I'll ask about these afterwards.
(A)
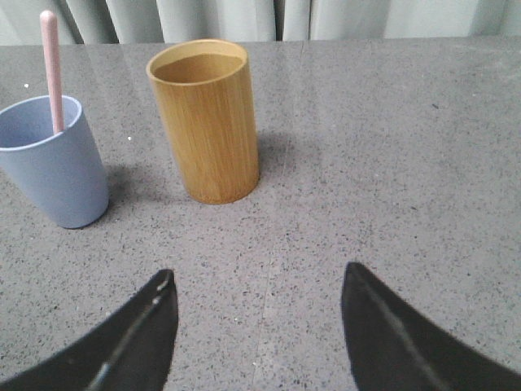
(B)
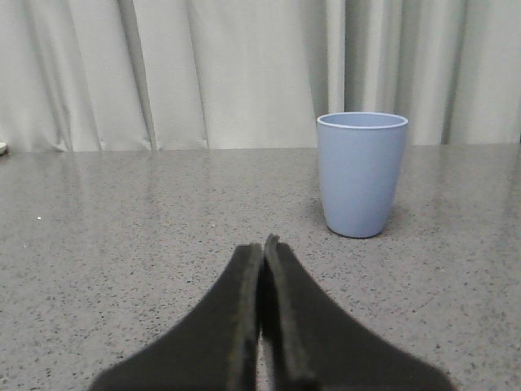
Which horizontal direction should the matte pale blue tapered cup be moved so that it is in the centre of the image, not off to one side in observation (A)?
Right
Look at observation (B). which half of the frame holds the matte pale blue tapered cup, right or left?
Right
